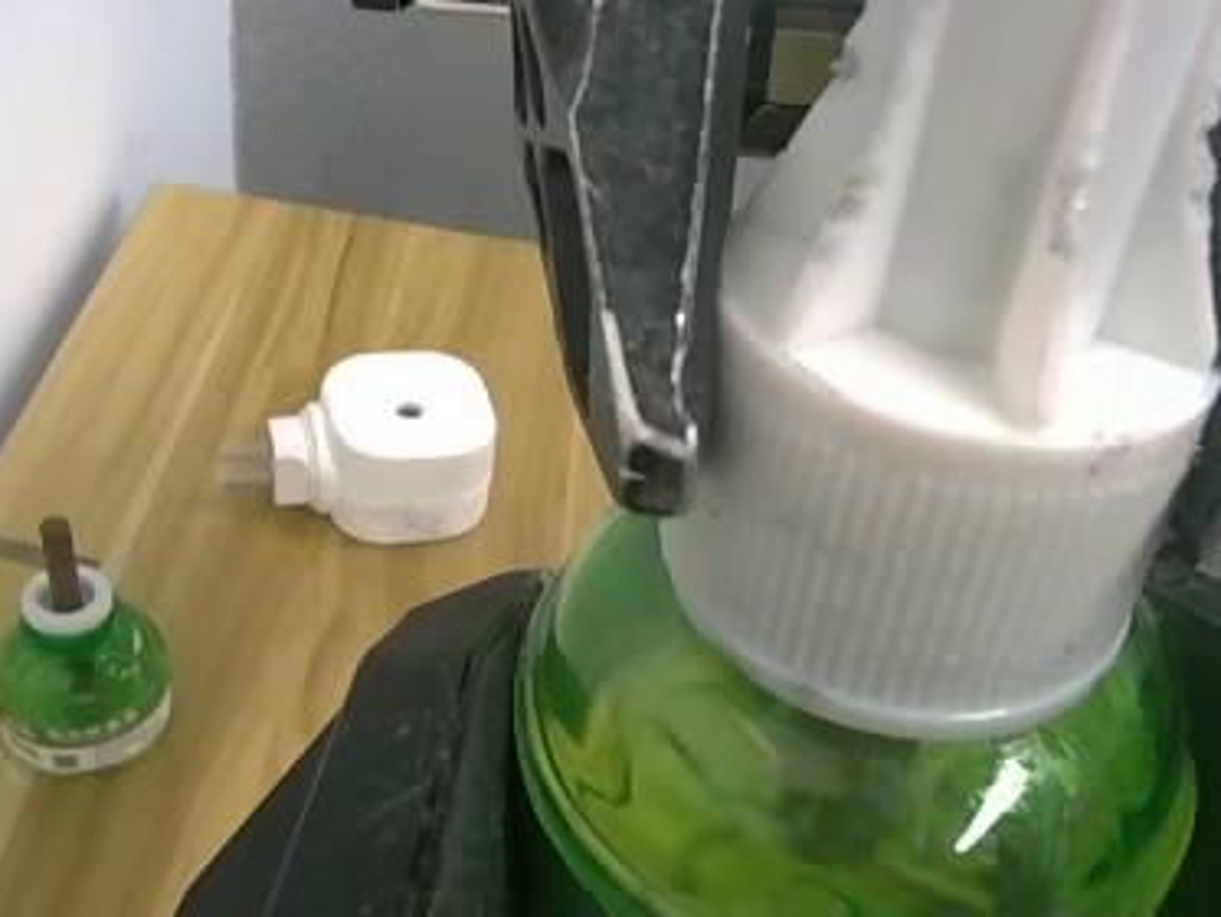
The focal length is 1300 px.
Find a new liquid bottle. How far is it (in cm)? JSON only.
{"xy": [856, 859], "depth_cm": 6.6}
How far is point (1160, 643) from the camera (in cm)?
7.7
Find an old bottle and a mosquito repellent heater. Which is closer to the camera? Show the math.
Old bottle: pixel (73, 676), depth ~ 32.4 cm
Mosquito repellent heater: pixel (387, 443), depth ~ 39.8 cm
Comparison: 32.4 < 39.8
Closer: old bottle
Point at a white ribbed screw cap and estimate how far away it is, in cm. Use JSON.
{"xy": [986, 335], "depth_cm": 5.8}
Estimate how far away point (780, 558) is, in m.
0.061
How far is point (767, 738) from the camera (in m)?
0.066
